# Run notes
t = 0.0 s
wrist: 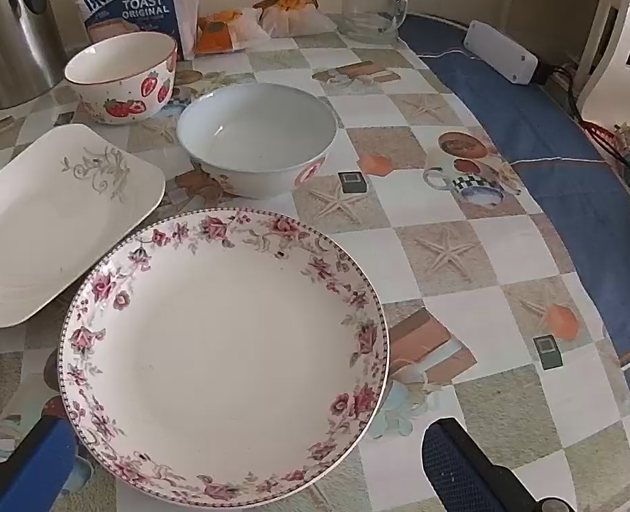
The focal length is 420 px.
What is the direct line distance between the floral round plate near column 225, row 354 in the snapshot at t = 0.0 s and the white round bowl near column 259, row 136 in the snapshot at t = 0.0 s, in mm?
Best guess: 177 mm.
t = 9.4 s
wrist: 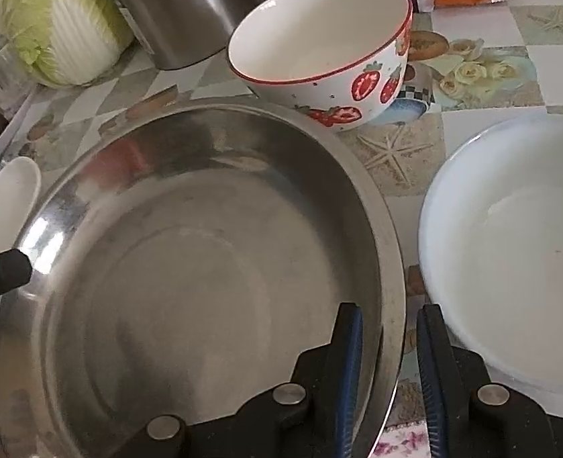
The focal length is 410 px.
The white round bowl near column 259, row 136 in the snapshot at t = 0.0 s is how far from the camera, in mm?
I'd estimate 321 mm.
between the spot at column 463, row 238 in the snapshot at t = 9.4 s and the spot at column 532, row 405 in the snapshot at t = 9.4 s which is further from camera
The spot at column 463, row 238 in the snapshot at t = 9.4 s sits farther back.
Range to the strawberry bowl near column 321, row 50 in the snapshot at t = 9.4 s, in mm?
Estimated at 276 mm.
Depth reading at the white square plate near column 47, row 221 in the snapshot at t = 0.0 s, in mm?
It's roughly 280 mm from the lens.
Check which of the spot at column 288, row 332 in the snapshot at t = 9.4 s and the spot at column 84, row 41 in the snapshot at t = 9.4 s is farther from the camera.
The spot at column 84, row 41 in the snapshot at t = 9.4 s sits farther back.
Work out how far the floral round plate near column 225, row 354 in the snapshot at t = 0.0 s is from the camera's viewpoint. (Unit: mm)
I'd say 230 mm.
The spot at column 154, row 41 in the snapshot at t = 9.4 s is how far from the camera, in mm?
About 355 mm.
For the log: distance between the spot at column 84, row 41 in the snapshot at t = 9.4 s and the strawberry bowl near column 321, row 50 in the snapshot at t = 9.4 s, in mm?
Close to 270 mm.
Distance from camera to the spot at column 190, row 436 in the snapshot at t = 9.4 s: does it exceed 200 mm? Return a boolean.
false
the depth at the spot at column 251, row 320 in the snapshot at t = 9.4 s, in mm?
Its depth is about 180 mm.
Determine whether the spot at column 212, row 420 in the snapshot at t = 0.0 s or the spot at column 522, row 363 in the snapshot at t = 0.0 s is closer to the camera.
The spot at column 212, row 420 in the snapshot at t = 0.0 s is nearer.
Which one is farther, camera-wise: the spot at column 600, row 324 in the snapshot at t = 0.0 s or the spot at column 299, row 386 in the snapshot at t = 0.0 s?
The spot at column 600, row 324 in the snapshot at t = 0.0 s, it's more distant.
